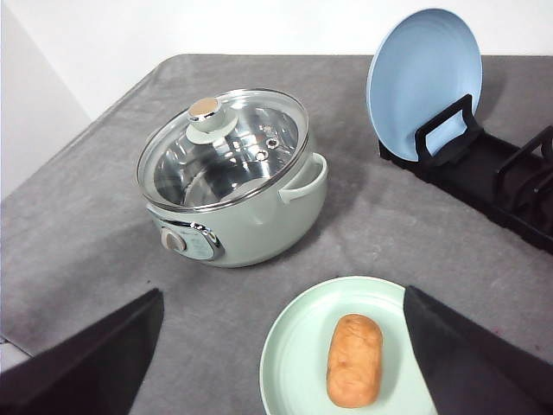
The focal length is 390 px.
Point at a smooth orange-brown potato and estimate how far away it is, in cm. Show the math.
Location: (354, 373)
Edges: (329, 360), (380, 361)
Size in the image = sqrt((380 - 329)^2 + (361 - 360)^2) = 51 px
Real size ≈ 4.9 cm
Depth = focal length * real size / size in the image = 390 * 4.9 / 51 = 37.5 cm
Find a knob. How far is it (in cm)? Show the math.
Location: (171, 241)
Edges: (161, 234), (185, 249)
Size in the image = sqrt((185 - 161)^2 + (249 - 234)^2) = 28 px
Real size ≈ 3.4 cm
Depth = focal length * real size / size in the image = 390 * 3.4 / 28 = 47.4 cm
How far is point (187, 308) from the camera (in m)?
0.523
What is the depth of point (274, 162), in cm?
59.6
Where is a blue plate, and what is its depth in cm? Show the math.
Location: (427, 64)
Edges: (372, 122), (473, 36)
Size in the image = sqrt((473 - 372)^2 + (122 - 36)^2) = 133 px
Real size ≈ 19.1 cm
Depth = focal length * real size / size in the image = 390 * 19.1 / 133 = 56.0 cm
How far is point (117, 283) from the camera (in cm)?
58.5
